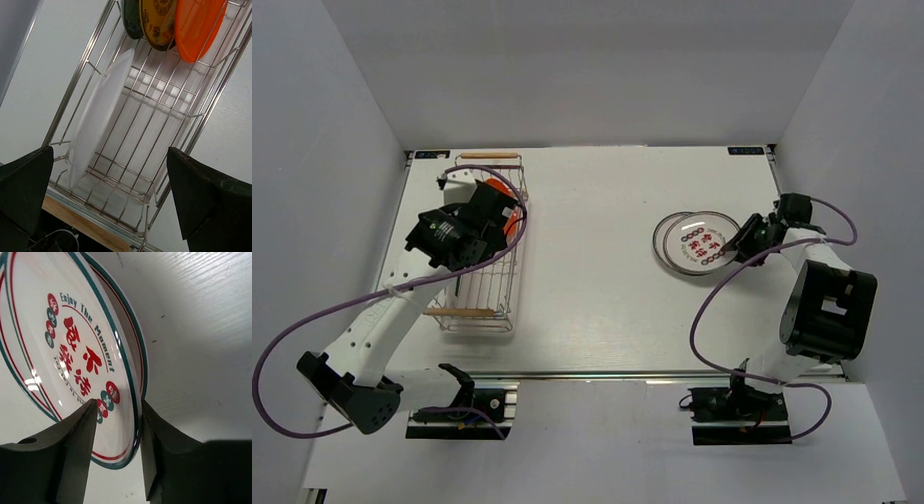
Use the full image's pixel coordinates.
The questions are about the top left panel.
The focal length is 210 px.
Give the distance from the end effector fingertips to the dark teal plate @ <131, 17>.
The dark teal plate @ <131, 17> is located 223 millimetres from the end effector's fingertips.

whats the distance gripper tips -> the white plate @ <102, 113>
The straight-line distance between the gripper tips and the white plate @ <102, 113> is 49 millimetres.

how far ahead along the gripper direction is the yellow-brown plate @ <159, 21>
The forward offset of the yellow-brown plate @ <159, 21> from the gripper's fingertips along the gripper's axis is 243 millimetres.

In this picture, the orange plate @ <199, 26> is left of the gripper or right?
To line up with the orange plate @ <199, 26>, the gripper must shift right.

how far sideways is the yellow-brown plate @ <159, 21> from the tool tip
Measured left/right from the fingertips, the yellow-brown plate @ <159, 21> sits 70 millimetres to the right.

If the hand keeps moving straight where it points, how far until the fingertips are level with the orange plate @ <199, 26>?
Looking down the gripper's axis, the fingertips are behind the orange plate @ <199, 26> by 264 millimetres.

